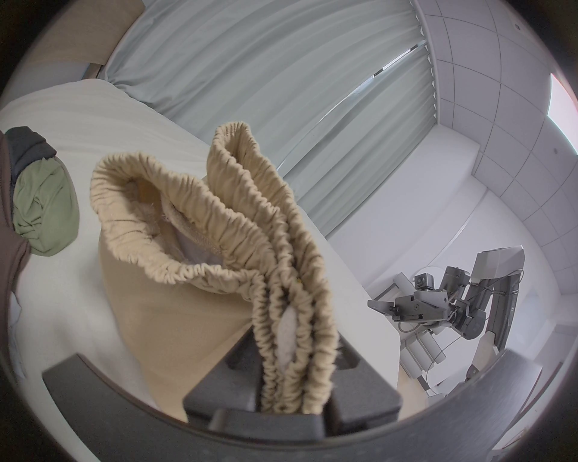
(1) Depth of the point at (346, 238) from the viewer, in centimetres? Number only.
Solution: 210
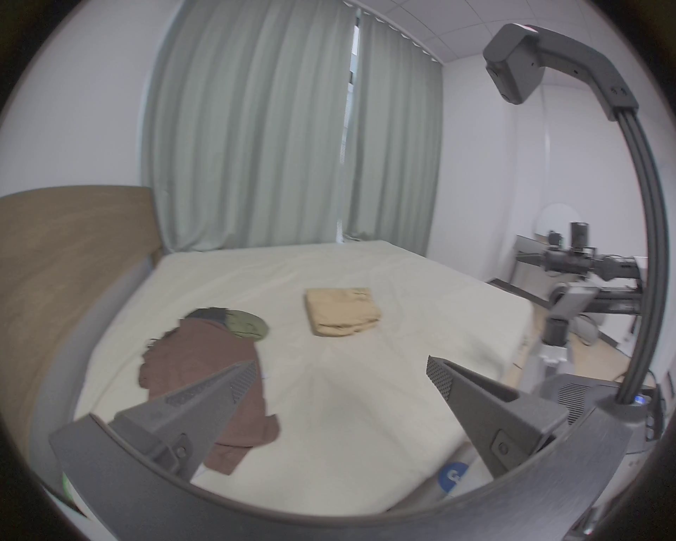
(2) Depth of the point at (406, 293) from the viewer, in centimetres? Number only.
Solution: 81
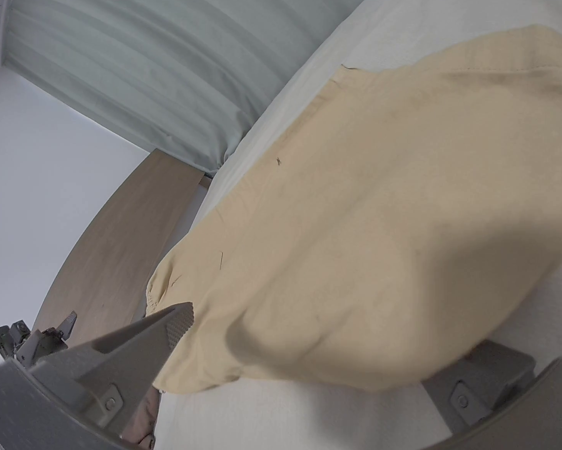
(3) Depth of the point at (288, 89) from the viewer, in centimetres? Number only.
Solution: 62
